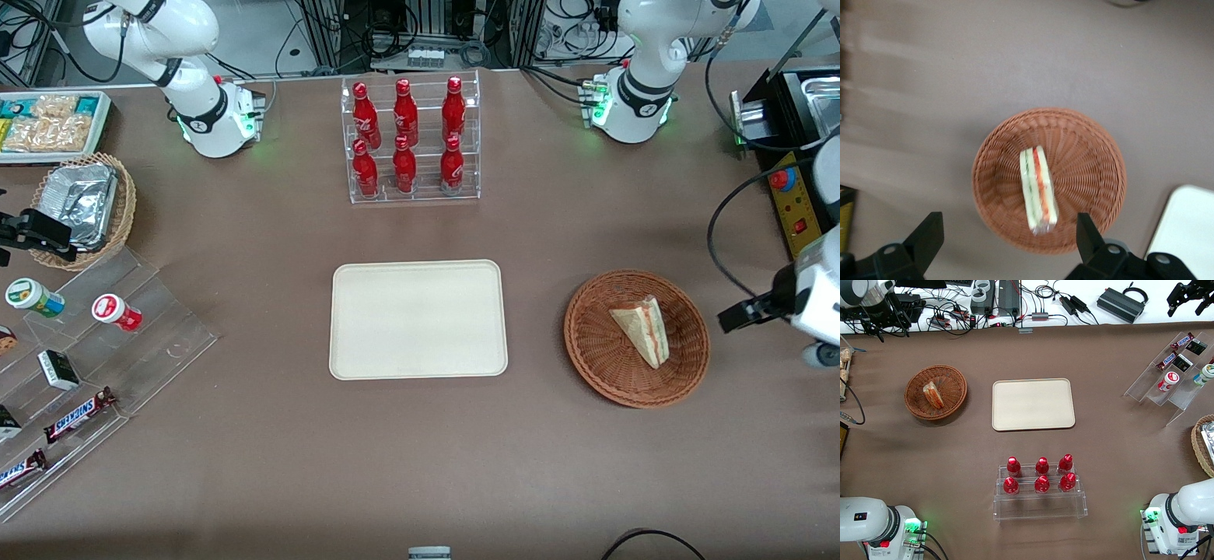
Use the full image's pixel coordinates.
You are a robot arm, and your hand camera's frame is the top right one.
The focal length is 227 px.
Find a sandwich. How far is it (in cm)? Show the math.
Pixel: (1038, 189)
Endpoints: (1031, 147), (1045, 233)
Size in pixels = √((1045 − 1031)² + (233 − 147)²) = 87 px
Physical size ≈ 15.8 cm
Distance = focal length × physical size ÷ size in pixels = 227 × 15.8 ÷ 87 = 41.2 cm
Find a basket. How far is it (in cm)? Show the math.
Pixel: (1092, 146)
Endpoints: (983, 220), (1114, 140)
Size in pixels = √((1114 − 983)² + (220 − 140)²) = 153 px
Physical size ≈ 29.2 cm
Distance = focal length × physical size ÷ size in pixels = 227 × 29.2 ÷ 153 = 43.3 cm
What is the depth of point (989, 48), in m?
0.45
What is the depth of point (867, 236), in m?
0.52
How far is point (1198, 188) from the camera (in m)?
0.47
